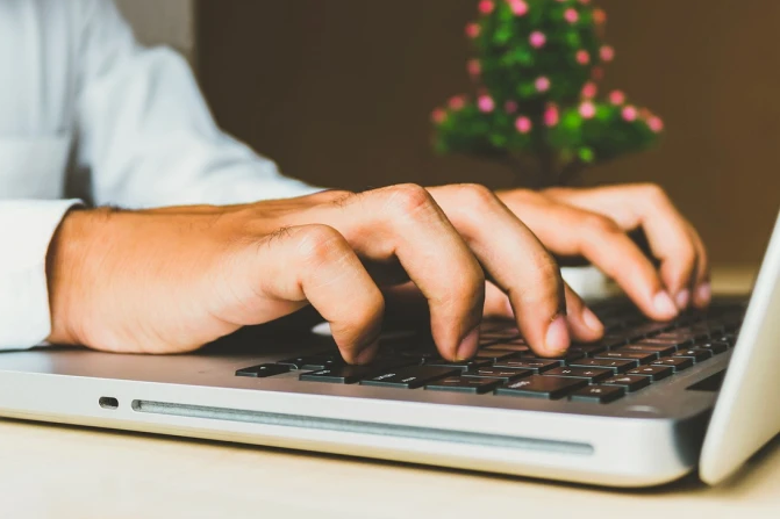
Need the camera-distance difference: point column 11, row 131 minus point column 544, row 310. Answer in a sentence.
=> How much farther point column 11, row 131 is than point column 544, row 310 from the camera: 32.0cm.
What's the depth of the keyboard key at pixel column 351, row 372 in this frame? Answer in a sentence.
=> The distance between the lens and the keyboard key at pixel column 351, row 372 is 42.9cm.
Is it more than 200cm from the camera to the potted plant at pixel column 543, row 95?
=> no
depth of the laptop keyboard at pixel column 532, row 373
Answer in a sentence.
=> The camera sees the laptop keyboard at pixel column 532, row 373 at a depth of 42.5cm.
